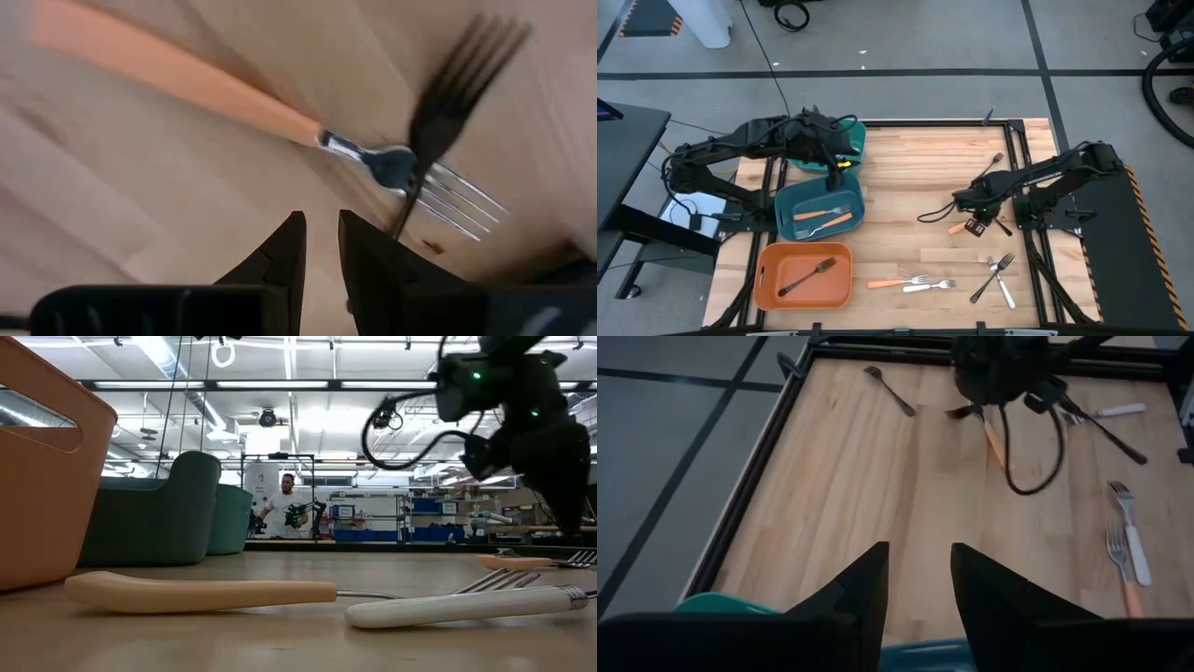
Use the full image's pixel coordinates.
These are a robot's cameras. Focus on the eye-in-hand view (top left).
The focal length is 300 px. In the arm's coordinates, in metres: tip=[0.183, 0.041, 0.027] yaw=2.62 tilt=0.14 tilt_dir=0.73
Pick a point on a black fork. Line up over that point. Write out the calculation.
Black fork: pixel (447, 93)
Where the gripper would land: (322, 168)
Gap right in the picture ≈ 0.051 m
Gap up in the picture ≈ 0.036 m
Picture right, in the arm's axes = (cos(yaw), sin(yaw)) = (cos(2.62), sin(2.62)) = (-0.867, 0.498)
Picture up, in the arm's axes = (-sin(yaw), cos(yaw)) = (-0.498, -0.867)
Move = gap right * picture right + gap up * picture up = 0.051 * (-0.867, 0.498) + 0.036 * (-0.498, -0.867) = (-0.062, -0.006) m
Goal = tip + move = (0.183, 0.041) + (-0.062, -0.006) = (0.121, 0.035) m
Length of the move = sqrt((-0.062)^2 + (-0.006)^2) = 0.062 m
Lined up to begin with (within 0.02 m)? 0.062 >= 0.02, so no
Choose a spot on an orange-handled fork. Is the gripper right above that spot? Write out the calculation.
Orange-handled fork: pixel (178, 80)
Where the gripper would land: (322, 168)
Gap right in the picture ≈ -0.058 m
Gap up in the picture ≈ 0.043 m
Picture right, in the arm's axes = (cos(yaw), sin(yaw)) = (cos(2.62), sin(2.62)) = (-0.867, 0.498)
Picture up, in the arm's axes = (-sin(yaw), cos(yaw)) = (-0.498, -0.867)
Move = gap right * picture right + gap up * picture up = -0.058 * (-0.867, 0.498) + 0.043 * (-0.498, -0.867) = (0.029, -0.066) m
Goal = tip + move = (0.183, 0.041) + (0.029, -0.066) = (0.212, -0.025) m
Length of the move = sqrt(0.029^2 + (-0.066)^2) = 0.072 m
Lined up (within 0.02 m)? 0.072 >= 0.02, so no
